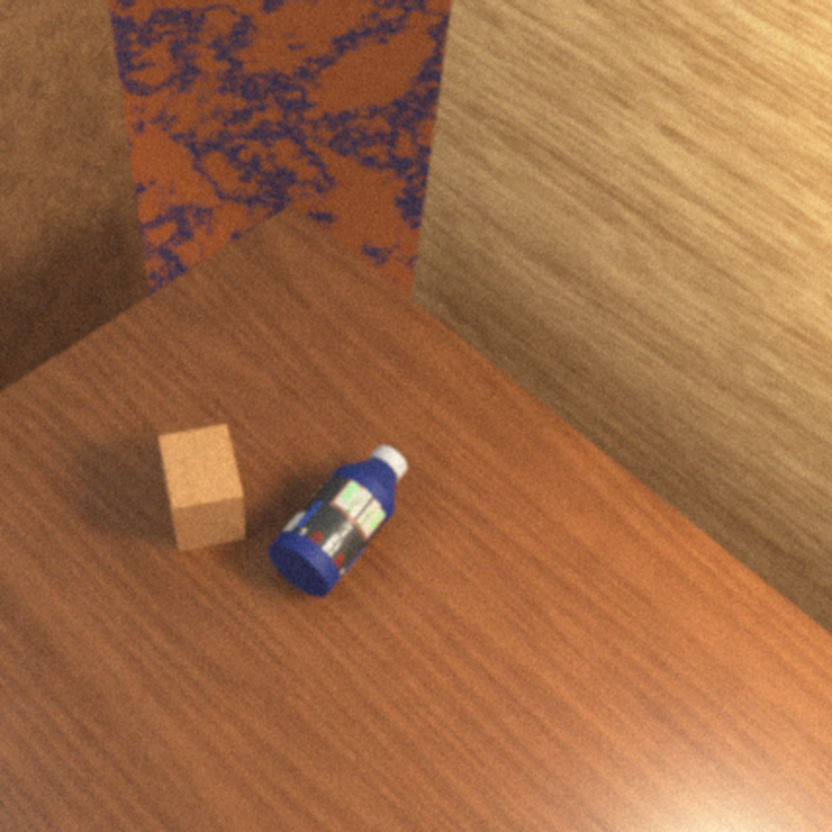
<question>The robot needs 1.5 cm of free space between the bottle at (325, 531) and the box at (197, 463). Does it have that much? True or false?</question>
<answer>True</answer>
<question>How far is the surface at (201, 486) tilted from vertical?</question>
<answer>90 deg</answer>
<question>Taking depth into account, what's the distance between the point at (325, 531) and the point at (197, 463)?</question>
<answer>11.3 cm</answer>
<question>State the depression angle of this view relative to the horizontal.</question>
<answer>54 deg</answer>
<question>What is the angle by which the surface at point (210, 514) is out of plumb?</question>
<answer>0 deg</answer>
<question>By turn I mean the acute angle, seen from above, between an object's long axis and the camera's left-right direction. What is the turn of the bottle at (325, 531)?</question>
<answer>57 deg</answer>
